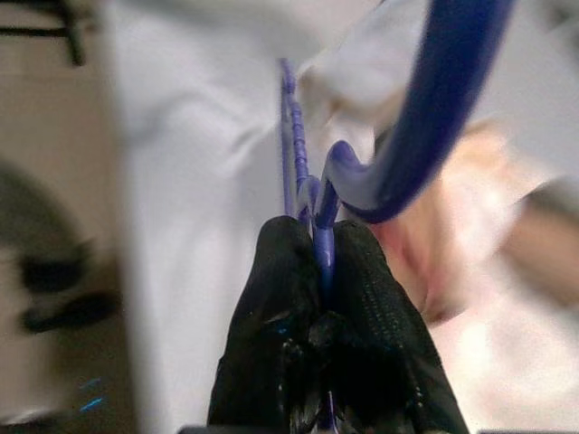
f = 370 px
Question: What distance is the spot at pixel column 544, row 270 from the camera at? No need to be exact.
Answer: It's roughly 10 in from the lens.

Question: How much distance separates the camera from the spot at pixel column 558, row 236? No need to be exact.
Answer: It's roughly 10 in from the lens.

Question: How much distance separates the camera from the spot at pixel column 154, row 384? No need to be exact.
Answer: Around 7 in.

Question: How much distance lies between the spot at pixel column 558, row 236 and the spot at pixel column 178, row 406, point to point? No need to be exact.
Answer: 11 in

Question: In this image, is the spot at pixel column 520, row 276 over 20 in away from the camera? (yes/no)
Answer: No

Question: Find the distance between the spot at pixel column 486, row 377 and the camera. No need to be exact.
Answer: 9 in from the camera.

